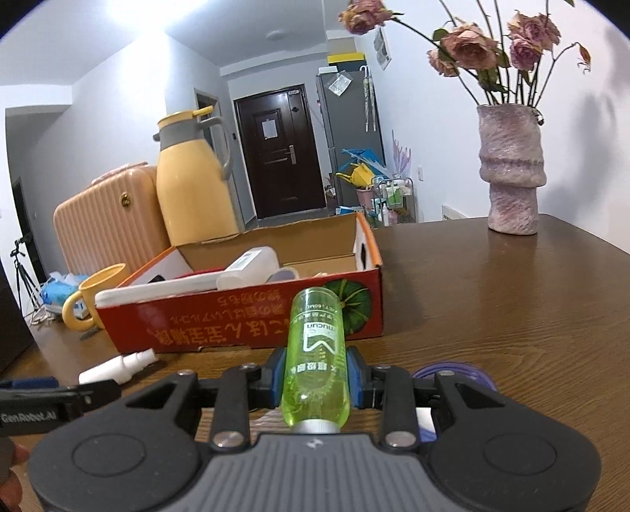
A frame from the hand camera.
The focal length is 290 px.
Of point (80, 238) and point (249, 301), which lies nearer to the camera?
point (249, 301)
quick q: point (241, 178) farther from cam than point (163, 89)? (yes/no)
yes
How far does the camera sit from point (558, 379)?
165 millimetres
i need the depth for point (76, 349)
336 millimetres
What's the depth to point (370, 327)?
265 millimetres
Any idea how far point (76, 349) is from point (249, 301)?
338 millimetres
